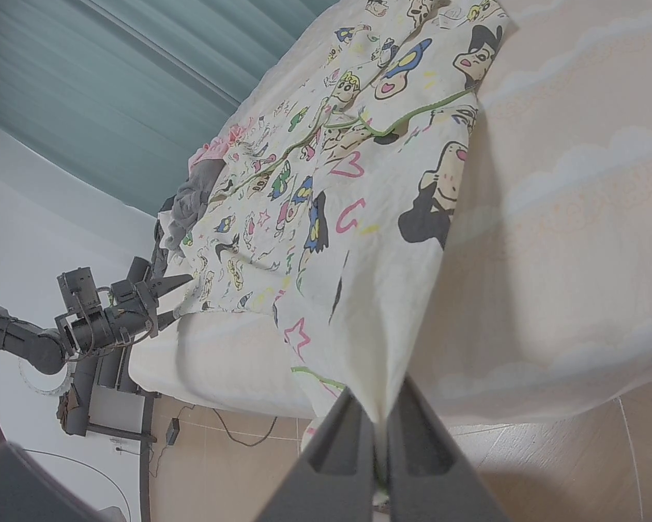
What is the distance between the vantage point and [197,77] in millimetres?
1434

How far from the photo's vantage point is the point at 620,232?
64 millimetres

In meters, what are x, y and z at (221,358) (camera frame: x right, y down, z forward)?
(-0.119, 0.110, 0.294)

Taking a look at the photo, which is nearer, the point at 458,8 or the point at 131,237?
the point at 458,8

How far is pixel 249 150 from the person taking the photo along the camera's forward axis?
1.746 feet

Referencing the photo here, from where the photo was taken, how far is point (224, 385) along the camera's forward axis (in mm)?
290

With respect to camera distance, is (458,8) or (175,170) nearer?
(458,8)

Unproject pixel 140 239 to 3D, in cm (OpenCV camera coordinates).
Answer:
(-186.2, -17.5, 244.6)

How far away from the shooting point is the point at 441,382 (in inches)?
4.52

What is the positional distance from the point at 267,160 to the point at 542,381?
16.76 inches

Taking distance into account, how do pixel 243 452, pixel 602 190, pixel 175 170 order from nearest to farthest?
1. pixel 602 190
2. pixel 243 452
3. pixel 175 170

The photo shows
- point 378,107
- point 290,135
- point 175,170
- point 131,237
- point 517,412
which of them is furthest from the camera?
point 131,237

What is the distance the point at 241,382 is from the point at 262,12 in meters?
1.753

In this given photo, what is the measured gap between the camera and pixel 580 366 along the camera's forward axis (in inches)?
2.89

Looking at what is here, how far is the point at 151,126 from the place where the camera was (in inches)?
67.00

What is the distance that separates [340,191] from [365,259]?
2.47 inches

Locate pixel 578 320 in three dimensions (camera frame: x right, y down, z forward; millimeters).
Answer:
(94, 26, 74)

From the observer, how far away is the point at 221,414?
119.2cm

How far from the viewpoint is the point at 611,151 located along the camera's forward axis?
0.224 feet

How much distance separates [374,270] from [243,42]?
182.0 centimetres

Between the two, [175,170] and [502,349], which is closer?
[502,349]

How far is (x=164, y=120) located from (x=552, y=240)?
227.1 centimetres

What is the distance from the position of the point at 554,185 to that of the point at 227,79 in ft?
6.321
